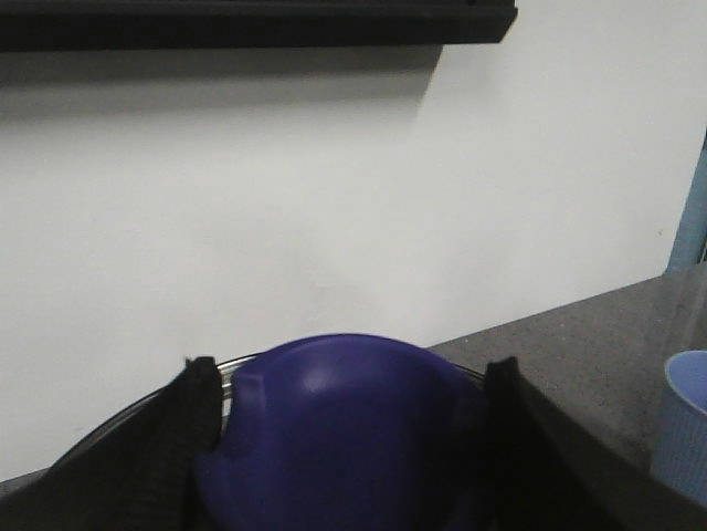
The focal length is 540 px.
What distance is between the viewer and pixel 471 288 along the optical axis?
0.545 meters

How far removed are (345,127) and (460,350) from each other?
27.1 centimetres

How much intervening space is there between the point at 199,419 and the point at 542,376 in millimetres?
487

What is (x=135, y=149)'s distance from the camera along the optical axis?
1.127ft

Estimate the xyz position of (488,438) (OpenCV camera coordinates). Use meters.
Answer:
(0.026, 0.038, 0.106)

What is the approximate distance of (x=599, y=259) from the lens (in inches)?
24.62

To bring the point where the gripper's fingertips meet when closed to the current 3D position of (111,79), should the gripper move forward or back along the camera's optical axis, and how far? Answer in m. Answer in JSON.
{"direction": "forward", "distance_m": 0.205}

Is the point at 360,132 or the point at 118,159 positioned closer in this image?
the point at 118,159

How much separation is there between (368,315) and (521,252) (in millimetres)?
180

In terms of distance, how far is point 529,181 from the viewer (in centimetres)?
52.0

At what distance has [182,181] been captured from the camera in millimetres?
365

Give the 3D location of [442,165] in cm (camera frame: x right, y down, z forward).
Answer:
(7.5, -6.7, 46.4)

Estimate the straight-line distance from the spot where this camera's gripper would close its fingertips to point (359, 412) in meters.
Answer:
0.005

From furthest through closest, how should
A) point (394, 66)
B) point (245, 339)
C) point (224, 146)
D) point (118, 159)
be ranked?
point (245, 339), point (394, 66), point (224, 146), point (118, 159)

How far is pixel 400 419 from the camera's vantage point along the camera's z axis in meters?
0.117

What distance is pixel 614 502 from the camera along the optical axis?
6.6 cm

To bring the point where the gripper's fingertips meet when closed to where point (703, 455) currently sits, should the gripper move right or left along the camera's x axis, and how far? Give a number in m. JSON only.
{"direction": "right", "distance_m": 0.207}

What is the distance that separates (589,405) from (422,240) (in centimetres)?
21.0

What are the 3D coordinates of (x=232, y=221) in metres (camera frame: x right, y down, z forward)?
(-0.088, -0.016, 0.394)

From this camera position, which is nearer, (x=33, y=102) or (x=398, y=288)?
(x=33, y=102)

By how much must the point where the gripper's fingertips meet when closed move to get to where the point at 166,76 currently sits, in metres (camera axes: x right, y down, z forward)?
(-0.114, -0.135, 0.219)

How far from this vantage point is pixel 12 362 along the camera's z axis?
361mm

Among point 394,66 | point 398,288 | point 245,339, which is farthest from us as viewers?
point 398,288

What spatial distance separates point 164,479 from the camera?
81mm

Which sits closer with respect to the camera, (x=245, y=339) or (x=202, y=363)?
(x=202, y=363)

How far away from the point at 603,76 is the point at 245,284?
14.76 inches
